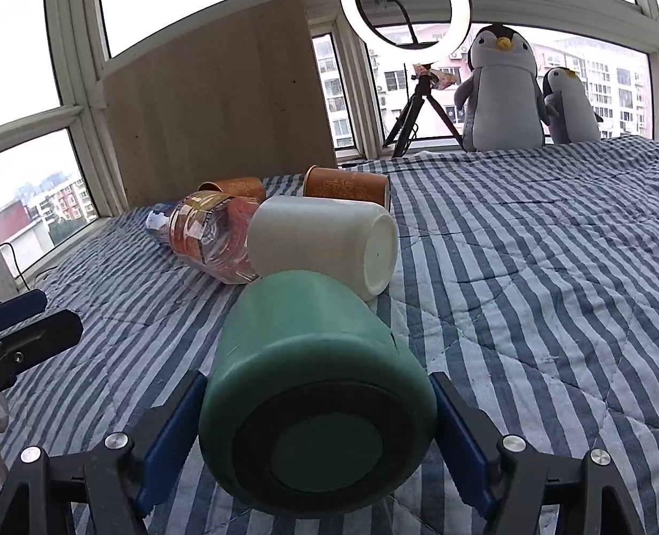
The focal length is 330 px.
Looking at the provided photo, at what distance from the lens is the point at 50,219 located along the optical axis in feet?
2.037

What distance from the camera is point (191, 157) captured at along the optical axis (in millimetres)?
666

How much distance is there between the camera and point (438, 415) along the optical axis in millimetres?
91

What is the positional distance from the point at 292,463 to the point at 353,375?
0.110 feet

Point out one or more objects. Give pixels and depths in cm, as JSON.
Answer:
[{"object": "green cup", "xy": [318, 397], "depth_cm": 7.5}]

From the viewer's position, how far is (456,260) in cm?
25.7

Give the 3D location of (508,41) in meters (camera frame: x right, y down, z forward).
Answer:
(0.351, -0.441, 0.453)

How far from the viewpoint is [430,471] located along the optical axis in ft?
0.383

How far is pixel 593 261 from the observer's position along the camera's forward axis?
213 mm

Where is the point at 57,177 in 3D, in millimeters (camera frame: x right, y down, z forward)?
(-729, -258, 640)

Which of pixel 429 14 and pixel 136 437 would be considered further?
pixel 429 14

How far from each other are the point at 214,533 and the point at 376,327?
11.9cm

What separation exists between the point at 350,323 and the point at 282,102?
62.1 centimetres

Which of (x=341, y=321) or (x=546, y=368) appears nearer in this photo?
(x=341, y=321)

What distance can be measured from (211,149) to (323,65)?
1.020 feet

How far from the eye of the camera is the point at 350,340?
0.262 feet

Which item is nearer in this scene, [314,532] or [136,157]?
[314,532]

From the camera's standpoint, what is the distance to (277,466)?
3.13 inches
